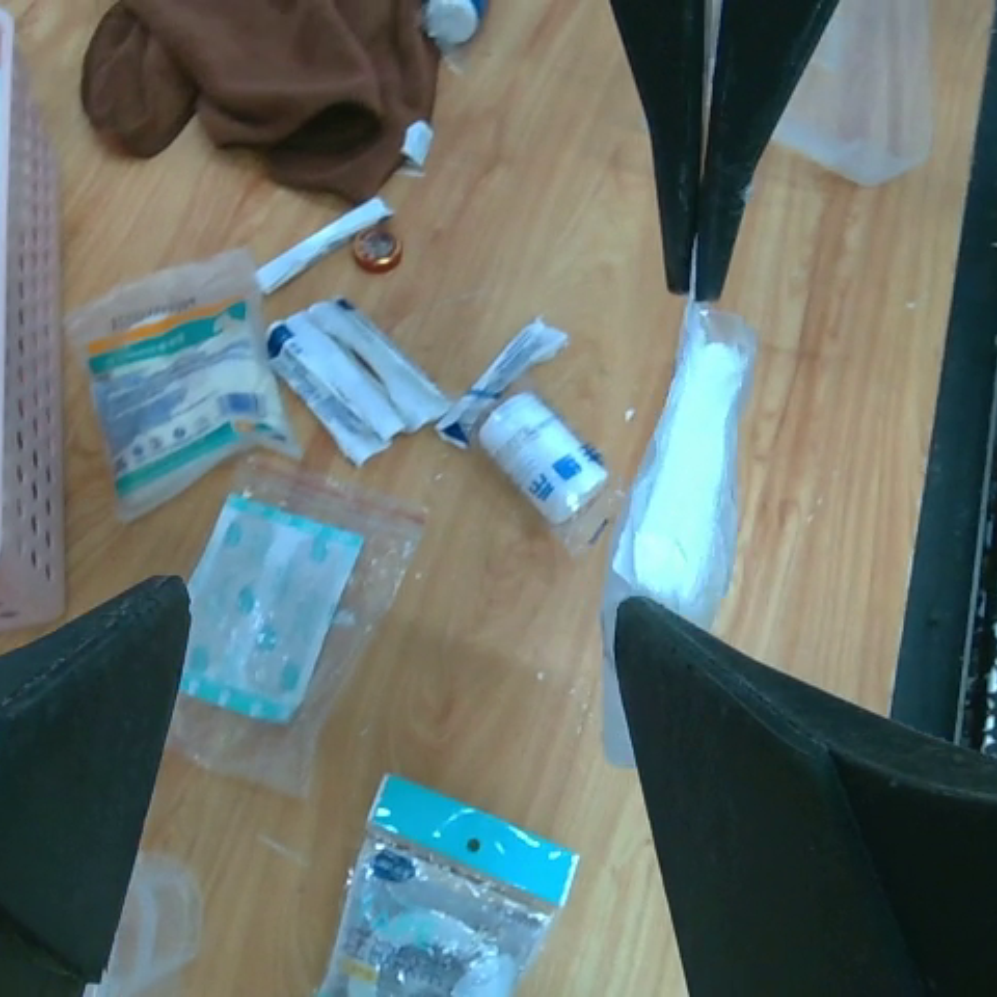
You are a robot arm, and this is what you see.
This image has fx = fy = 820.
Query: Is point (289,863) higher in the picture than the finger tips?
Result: No
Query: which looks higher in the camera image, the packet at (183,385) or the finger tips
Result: The packet at (183,385)
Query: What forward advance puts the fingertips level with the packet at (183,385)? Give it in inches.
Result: 7.5 inches
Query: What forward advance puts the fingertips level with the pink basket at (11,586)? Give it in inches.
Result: 3.2 inches
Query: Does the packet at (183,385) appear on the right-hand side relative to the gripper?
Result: No
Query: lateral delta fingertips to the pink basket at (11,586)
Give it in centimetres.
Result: Left: 14.3 centimetres
